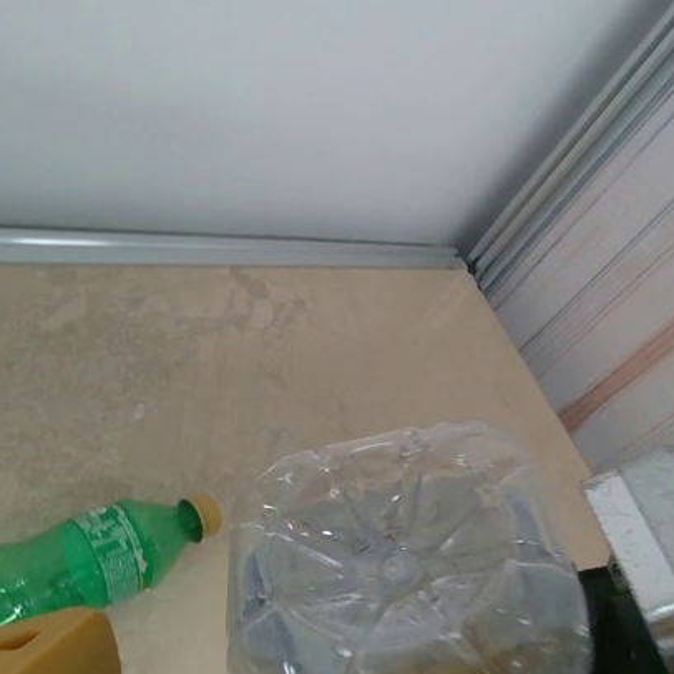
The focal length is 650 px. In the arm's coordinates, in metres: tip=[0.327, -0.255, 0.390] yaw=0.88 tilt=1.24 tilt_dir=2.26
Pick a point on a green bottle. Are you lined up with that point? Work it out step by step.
Green bottle: at (73, 568)
Where the gripper would land if it went straight down: (355, 657)
Gap right in the picture ≈ -0.039 m
Gap up in the picture ≈ 0.139 m
Picture right, in the arm's axes = (cos(yaw), sin(yaw)) = (cos(0.88), sin(0.88)) = (0.637, 0.771)
Picture up, in the arm's axes = (-sin(yaw), cos(yaw)) = (-0.771, 0.637)
Move = gap right · picture right + gap up · picture up = -0.039 · (0.637, 0.771) + 0.139 · (-0.771, 0.637) = (-0.132, 0.058) m
Target = tip + move = (0.327, -0.255) + (-0.132, 0.058) = (0.195, -0.197) m
Length of the move = √((-0.132)² + 0.058²) = 0.144 m
Lined up (within 0.02 m)? 0.144 ≥ 0.02, so no
